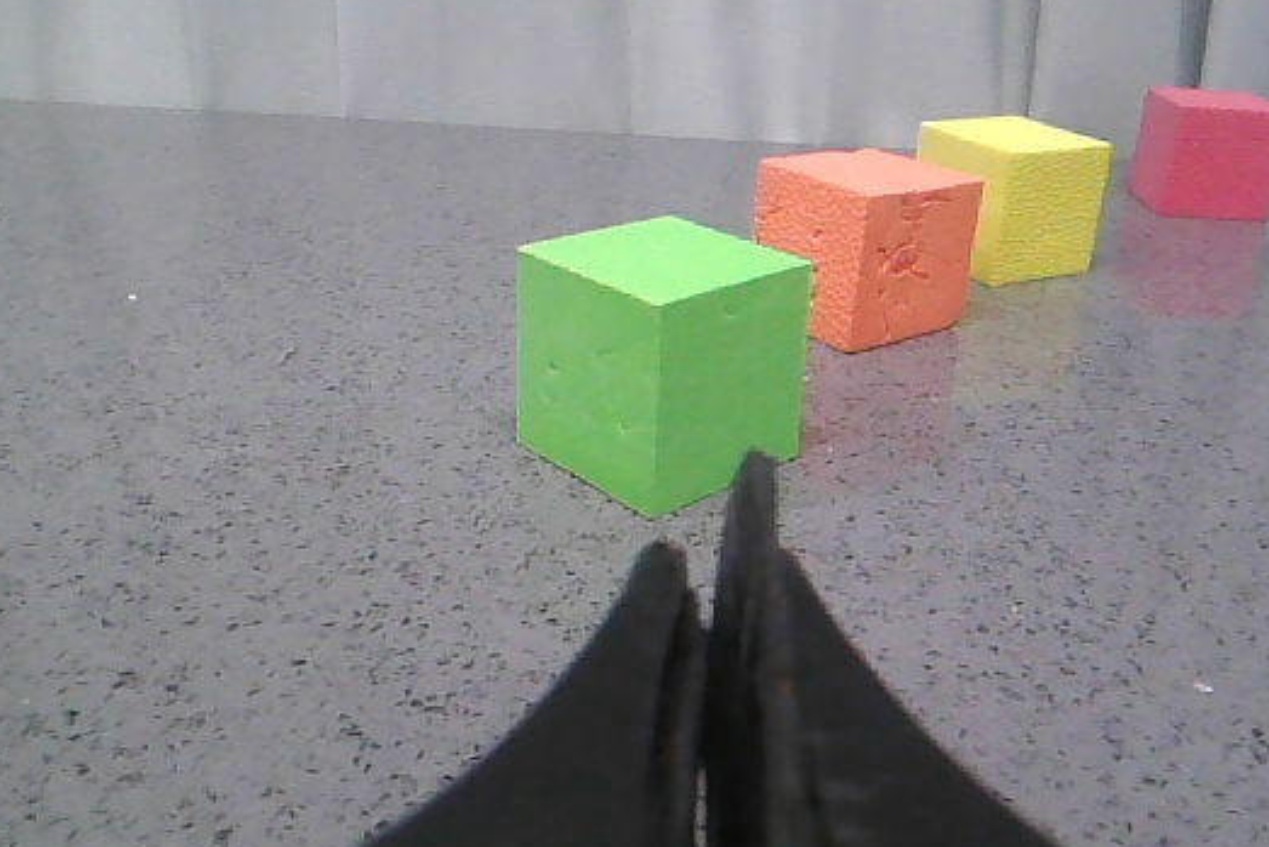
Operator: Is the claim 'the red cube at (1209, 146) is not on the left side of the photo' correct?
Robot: Yes
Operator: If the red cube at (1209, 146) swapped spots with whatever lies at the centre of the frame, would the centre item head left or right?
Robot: Right
